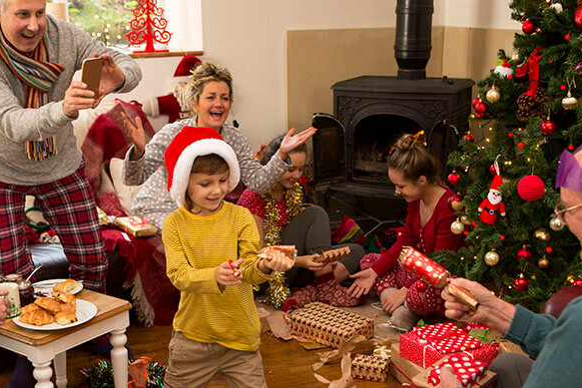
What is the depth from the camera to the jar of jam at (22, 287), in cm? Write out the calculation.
Opposite edges: (11, 273), (31, 302)
True span across the line of sight ≈ 12.4 cm
Span in the image = sqrt((31 - 11)^2 + (302 - 273)^2) = 35 px
Focal length ≈ 670 px
Distance = focal length * true span / span in the image = 670 * 12.4 / 35 = 237.4 cm
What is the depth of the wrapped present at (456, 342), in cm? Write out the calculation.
Opposite edges: (431, 347), (478, 340)
True span across the line of sight ≈ 18.0 cm
Span in the image = sqrt((478 - 431)^2 + (347 - 340)^2) = 48 px
Distance = focal length * true span / span in the image = 670 * 18.0 / 48 = 251.2 cm
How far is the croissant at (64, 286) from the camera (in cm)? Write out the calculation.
Opposite edges: (52, 288), (80, 286)
True span across the line of sight ≈ 10.1 cm
Span in the image = sqrt((80 - 52)^2 + (288 - 286)^2) = 28 px
Distance = focal length * true span / span in the image = 670 * 10.1 / 28 = 241.7 cm
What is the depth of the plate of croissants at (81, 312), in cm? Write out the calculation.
Opposite edges: (19, 326), (97, 307)
True span across the line of sight ≈ 26.4 cm
Span in the image = sqrt((97 - 19)^2 + (326 - 307)^2) = 80 px
Distance = focal length * true span / span in the image = 670 * 26.4 / 80 = 221.1 cm
